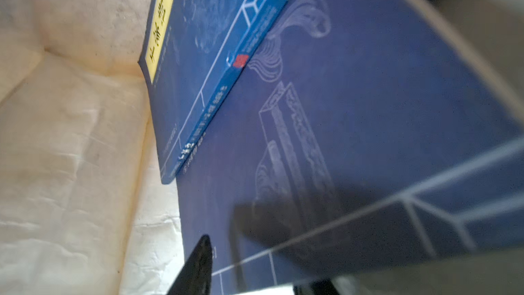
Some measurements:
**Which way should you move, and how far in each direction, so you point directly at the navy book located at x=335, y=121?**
Right by 22 mm; up by 59 mm.

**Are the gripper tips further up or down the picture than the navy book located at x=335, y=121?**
Down.

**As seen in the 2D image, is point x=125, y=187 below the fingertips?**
No.

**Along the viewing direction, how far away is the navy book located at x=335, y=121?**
63 mm.

